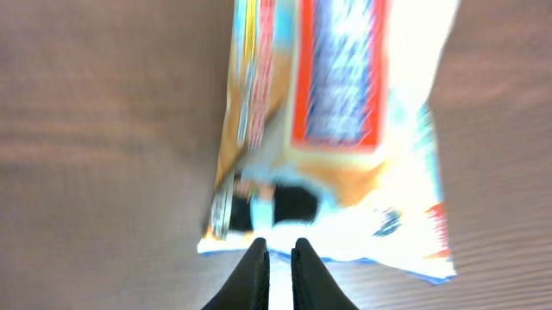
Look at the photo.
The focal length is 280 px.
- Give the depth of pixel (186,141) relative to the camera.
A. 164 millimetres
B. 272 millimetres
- A
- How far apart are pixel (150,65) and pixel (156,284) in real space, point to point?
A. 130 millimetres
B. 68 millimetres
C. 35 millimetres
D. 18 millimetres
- A
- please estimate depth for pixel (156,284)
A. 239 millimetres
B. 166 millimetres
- B
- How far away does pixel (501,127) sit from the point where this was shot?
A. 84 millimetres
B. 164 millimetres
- B
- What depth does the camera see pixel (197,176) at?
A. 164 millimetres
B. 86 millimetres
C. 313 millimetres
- A
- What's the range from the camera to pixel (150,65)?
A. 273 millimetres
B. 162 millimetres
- B
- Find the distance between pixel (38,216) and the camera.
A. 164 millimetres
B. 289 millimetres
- A
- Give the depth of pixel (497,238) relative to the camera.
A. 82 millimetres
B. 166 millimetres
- B
